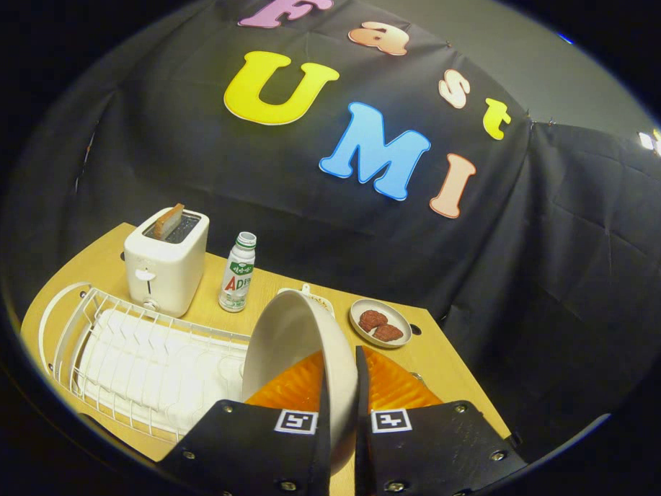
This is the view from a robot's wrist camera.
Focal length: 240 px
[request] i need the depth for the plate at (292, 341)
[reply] roughly 0.201 m
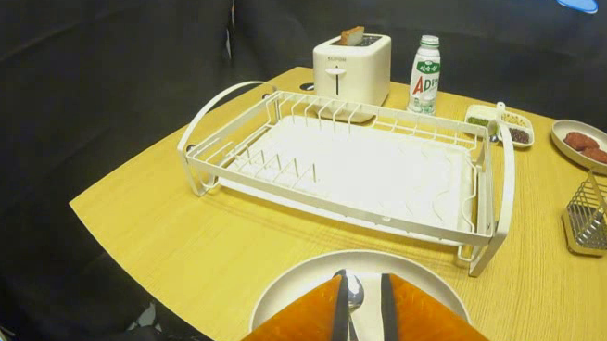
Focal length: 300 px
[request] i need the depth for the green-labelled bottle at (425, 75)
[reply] roughly 0.503 m
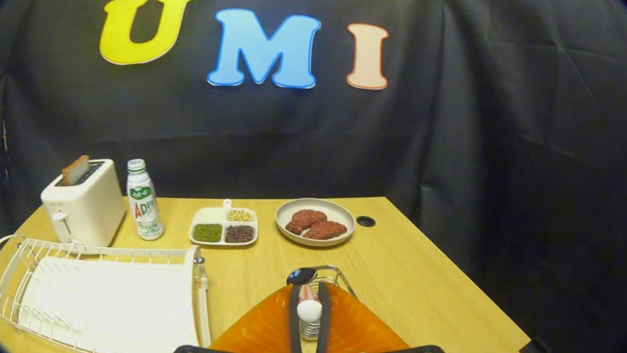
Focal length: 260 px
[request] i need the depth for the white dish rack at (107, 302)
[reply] roughly 0.274 m
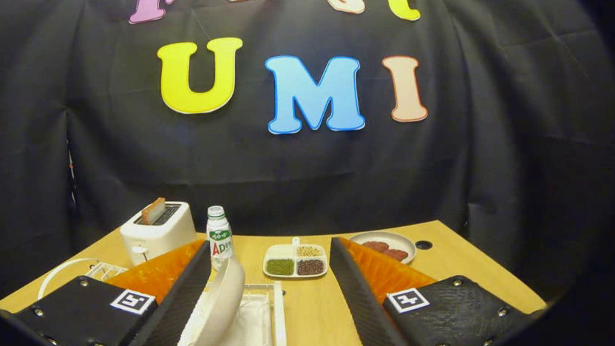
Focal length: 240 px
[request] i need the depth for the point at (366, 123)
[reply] roughly 0.848 m
